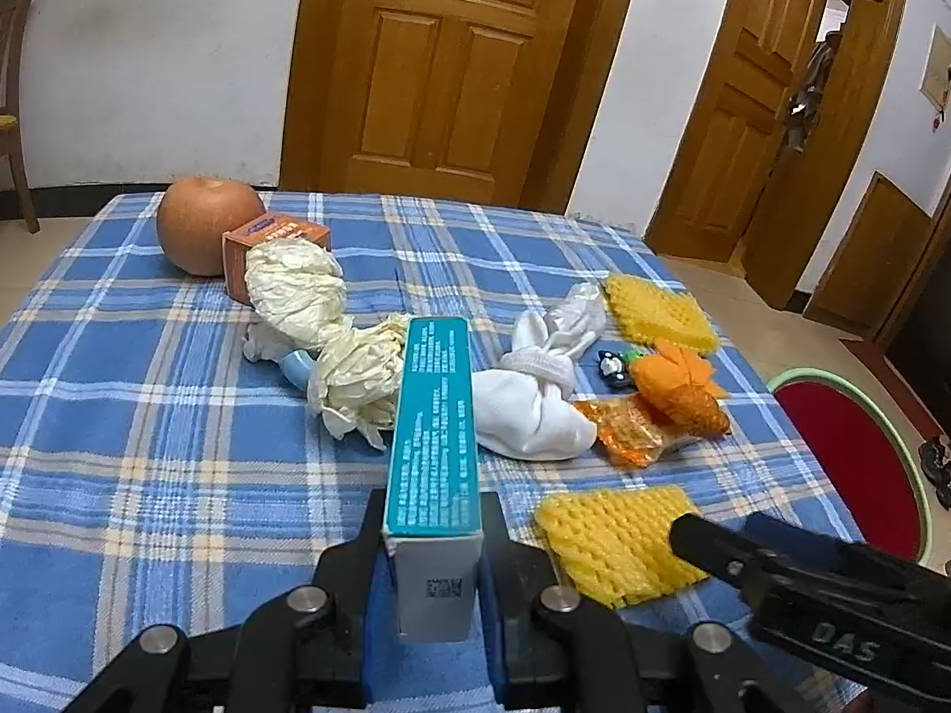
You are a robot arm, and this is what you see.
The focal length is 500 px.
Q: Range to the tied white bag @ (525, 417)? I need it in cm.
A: About 21.8 cm
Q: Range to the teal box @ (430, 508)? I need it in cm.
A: About 9.6 cm
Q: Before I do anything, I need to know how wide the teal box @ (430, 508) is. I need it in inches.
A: About 0.7 in
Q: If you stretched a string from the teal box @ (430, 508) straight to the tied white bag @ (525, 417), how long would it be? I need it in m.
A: About 0.129 m
